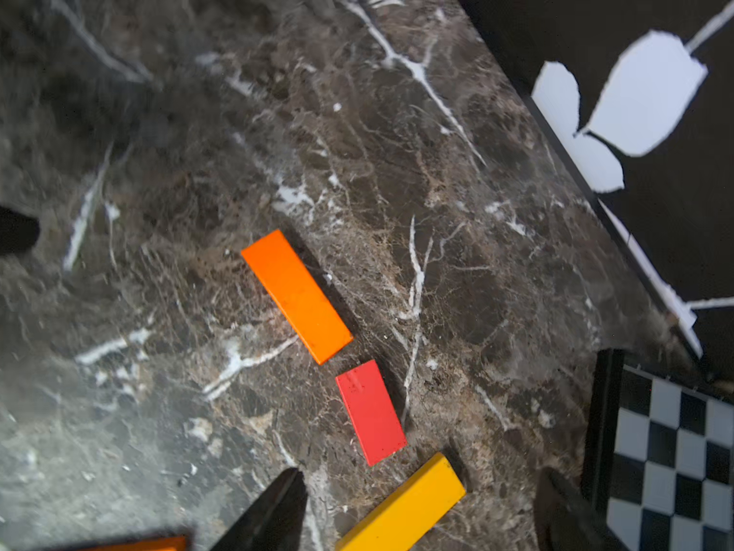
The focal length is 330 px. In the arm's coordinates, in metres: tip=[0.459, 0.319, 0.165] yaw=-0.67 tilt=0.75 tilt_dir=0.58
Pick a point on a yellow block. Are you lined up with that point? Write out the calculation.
Yellow block: pixel (389, 530)
Spot straight below the gripper: (360, 425)
Gap right in the image ≈ 0.023 m
Gap up in the image ≈ -0.062 m
Image right, in the arm's axes = (cos(yaw), sin(yaw)) = (cos(-0.67), sin(-0.67)) = (0.784, -0.621)
Image up, in the arm's axes = (-sin(yaw), cos(yaw)) = (0.621, 0.784)
Move = gap right * image right + gap up * image up = 0.023 * (0.784, -0.621) + (-0.062) * (0.621, 0.784) = (-0.020, -0.063) m
Target = tip + move = (0.459, 0.319) + (-0.020, -0.063) = (0.439, 0.256) m
Distance to move = sqrt((-0.020)^2 + (-0.063)^2) = 0.066 m
Lined up (within 0.02 m)? 0.066 >= 0.02, so no
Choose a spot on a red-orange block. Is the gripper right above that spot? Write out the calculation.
Red-orange block: pixel (364, 393)
Spot straight below the gripper: (360, 425)
Gap right in the image ≈ 0.001 m
Gap up in the image ≈ 0.020 m
Image right, in the arm's axes = (cos(yaw), sin(yaw)) = (cos(-0.67), sin(-0.67)) = (0.784, -0.621)
Image up, in the arm's axes = (-sin(yaw), cos(yaw)) = (0.621, 0.784)
Move = gap right * image right + gap up * image up = 0.001 * (0.784, -0.621) + 0.020 * (0.621, 0.784) = (0.013, 0.015) m
Target = tip + move = (0.459, 0.319) + (0.013, 0.015) = (0.472, 0.334) m
Distance to move = sqrt(0.013^2 + 0.015^2) = 0.01985 m
Lined up (within 0.02 m)? 0.01985 < 0.02, so yes
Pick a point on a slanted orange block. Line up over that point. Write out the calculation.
Slanted orange block: pixel (271, 256)
Spot straight below the gripper: (360, 425)
Gap right in the image ≈ -0.068 m
Gap up in the image ≈ 0.103 m
Image right, in the arm's axes = (cos(yaw), sin(yaw)) = (cos(-0.67), sin(-0.67)) = (0.784, -0.621)
Image up, in the arm's axes = (-sin(yaw), cos(yaw)) = (0.621, 0.784)
Move = gap right * image right + gap up * image up = -0.068 * (0.784, -0.621) + 0.103 * (0.621, 0.784) = (0.011, 0.123) m
Target = tip + move = (0.459, 0.319) + (0.011, 0.123) = (0.470, 0.442) m
Distance to move = sqrt(0.011^2 + 0.123^2) = 0.123 m
Already lined up (within 0.02 m)? 0.123 >= 0.02, so no
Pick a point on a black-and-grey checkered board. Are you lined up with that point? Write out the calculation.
Black-and-grey checkered board: pixel (670, 504)
Spot straight below the gripper: (360, 425)
Gap right in the image ≈ 0.251 m
Gap up in the image ≈ -0.060 m
Image right, in the arm's axes = (cos(yaw), sin(yaw)) = (cos(-0.67), sin(-0.67)) = (0.784, -0.621)
Image up, in the arm's axes = (-sin(yaw), cos(yaw)) = (0.621, 0.784)
Move = gap right * image right + gap up * image up = 0.251 * (0.784, -0.621) + (-0.060) * (0.621, 0.784) = (0.160, -0.203) m
Target = tip + move = (0.459, 0.319) + (0.160, -0.203) = (0.619, 0.116) m
Distance to move = sqrt(0.160^2 + (-0.203)^2) = 0.258 m
Lined up (within 0.02 m)? 0.258 >= 0.02, so no
